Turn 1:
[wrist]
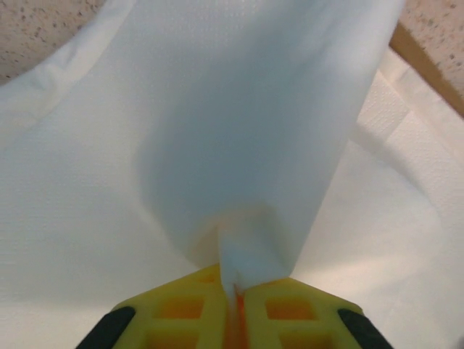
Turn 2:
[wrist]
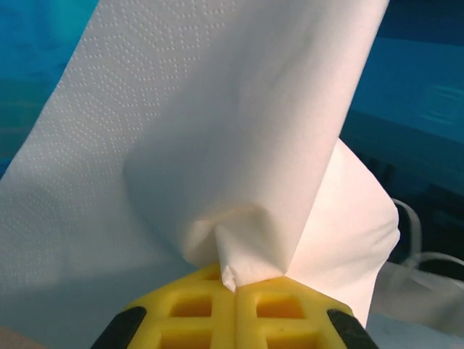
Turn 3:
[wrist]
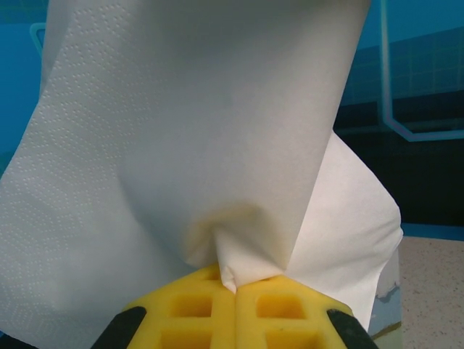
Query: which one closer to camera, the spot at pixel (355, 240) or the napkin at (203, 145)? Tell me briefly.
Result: The napkin at (203, 145).
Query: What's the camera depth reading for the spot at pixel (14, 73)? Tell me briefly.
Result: 18.6 inches, roughly.
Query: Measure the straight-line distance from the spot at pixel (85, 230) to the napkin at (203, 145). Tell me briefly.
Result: roughly 1.8 inches
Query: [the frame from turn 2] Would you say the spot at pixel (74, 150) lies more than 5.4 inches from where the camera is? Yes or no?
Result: No
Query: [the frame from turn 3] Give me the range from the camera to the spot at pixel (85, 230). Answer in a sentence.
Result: Its depth is about 3.5 inches.
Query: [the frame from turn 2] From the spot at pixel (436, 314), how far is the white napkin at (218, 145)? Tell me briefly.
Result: Around 17.8 inches, point to point.
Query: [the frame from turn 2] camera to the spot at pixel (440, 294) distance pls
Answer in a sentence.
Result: It's 14.9 inches away.
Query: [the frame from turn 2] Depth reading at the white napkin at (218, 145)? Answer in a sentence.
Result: It's 3.3 inches away.
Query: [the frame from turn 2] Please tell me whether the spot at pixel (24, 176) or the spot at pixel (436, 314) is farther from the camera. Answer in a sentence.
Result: The spot at pixel (436, 314) is the more distant one.
